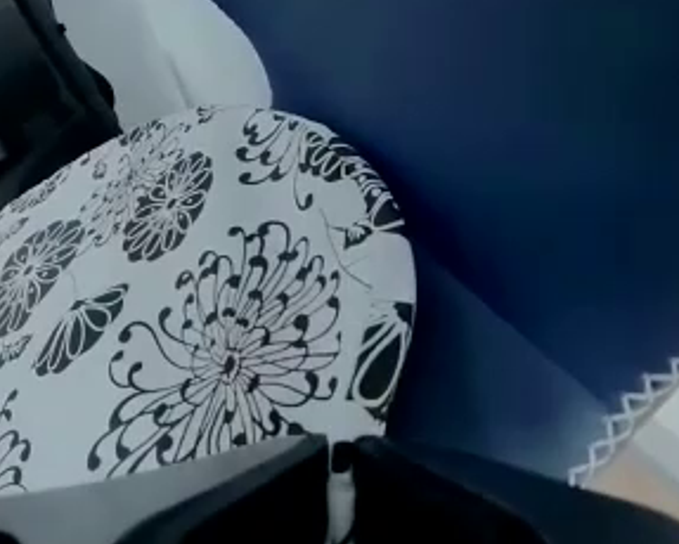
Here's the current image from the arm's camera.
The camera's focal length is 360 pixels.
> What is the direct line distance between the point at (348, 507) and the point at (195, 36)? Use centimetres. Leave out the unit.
67
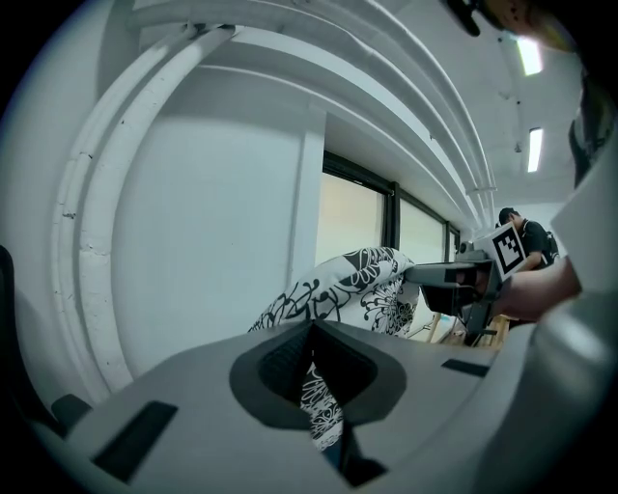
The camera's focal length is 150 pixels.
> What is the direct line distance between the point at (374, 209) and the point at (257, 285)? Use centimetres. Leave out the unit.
113
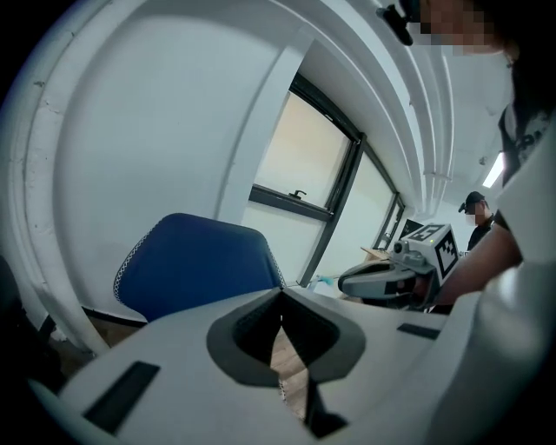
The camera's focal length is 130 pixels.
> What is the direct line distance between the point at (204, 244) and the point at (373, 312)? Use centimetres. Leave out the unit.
33
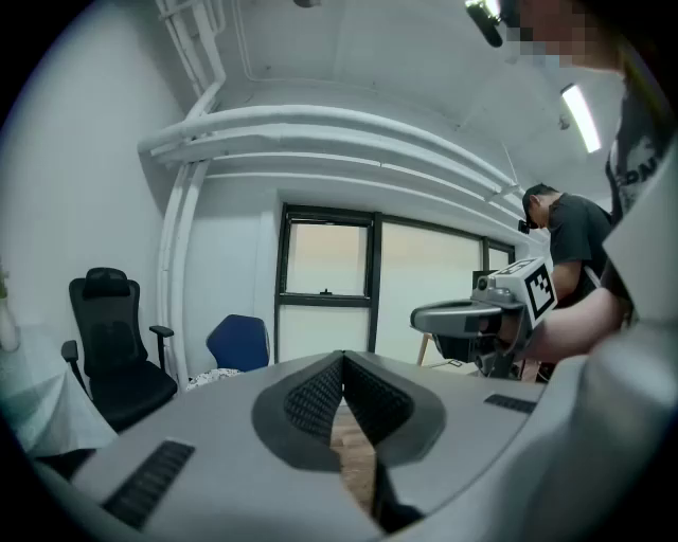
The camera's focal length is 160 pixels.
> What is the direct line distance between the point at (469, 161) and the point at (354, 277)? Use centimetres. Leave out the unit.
142
